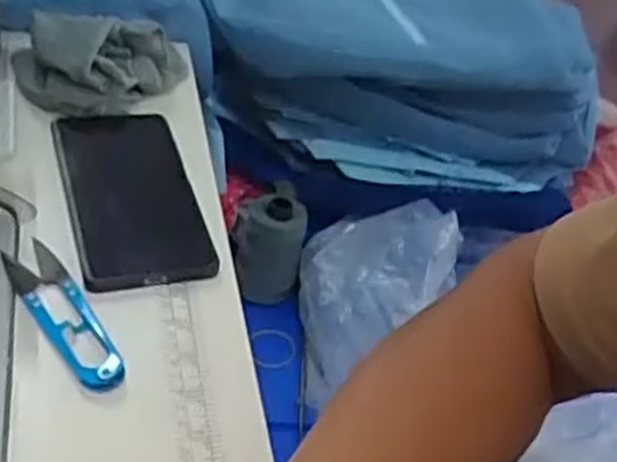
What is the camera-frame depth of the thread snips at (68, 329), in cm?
43.8
